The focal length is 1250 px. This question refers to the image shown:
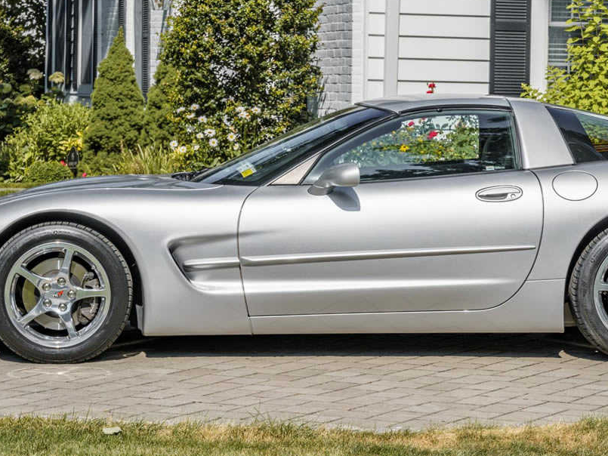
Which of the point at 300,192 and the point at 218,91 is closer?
the point at 300,192

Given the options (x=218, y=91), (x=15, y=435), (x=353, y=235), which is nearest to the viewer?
(x=15, y=435)

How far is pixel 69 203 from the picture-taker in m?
6.47

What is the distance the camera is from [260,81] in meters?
12.4

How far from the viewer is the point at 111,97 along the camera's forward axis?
15869 millimetres

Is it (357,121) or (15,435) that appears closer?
(15,435)

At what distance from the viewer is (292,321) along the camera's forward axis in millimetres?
6481

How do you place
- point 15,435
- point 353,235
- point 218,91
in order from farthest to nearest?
point 218,91
point 353,235
point 15,435

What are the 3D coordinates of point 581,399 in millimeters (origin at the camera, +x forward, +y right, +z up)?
(5862, 1311, -810)

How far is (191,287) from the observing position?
6.42m

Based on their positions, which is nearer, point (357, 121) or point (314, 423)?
point (314, 423)

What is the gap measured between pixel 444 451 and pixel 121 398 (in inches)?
68.4

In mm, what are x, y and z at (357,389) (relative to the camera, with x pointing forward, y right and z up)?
(6063, 261, -783)

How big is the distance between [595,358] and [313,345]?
62.3 inches

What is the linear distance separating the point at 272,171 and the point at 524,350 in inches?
70.4

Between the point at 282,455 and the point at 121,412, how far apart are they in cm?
108

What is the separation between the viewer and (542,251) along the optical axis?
21.2 feet

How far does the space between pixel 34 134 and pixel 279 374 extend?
13087 millimetres

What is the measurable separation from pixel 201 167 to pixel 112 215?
253 inches

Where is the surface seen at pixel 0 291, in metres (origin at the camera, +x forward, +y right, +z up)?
(6.46, -1.55, -0.33)

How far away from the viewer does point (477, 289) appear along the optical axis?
646 cm

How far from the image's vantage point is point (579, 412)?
18.3 feet

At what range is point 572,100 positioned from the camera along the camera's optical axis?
11.0 metres
